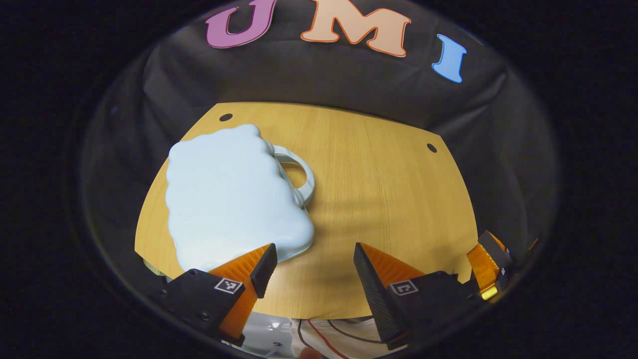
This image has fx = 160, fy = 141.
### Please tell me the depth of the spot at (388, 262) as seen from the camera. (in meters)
Roughly 0.102 meters.

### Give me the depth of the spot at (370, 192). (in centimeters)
Roughly 39.4 centimeters.

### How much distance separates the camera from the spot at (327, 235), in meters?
Roughly 0.320 meters.

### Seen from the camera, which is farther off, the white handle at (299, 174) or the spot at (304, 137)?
The spot at (304, 137).

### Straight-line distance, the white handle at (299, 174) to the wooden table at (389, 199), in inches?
Roughly 9.7 inches.

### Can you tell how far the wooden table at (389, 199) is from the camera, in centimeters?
Roughly 38.8 centimeters.

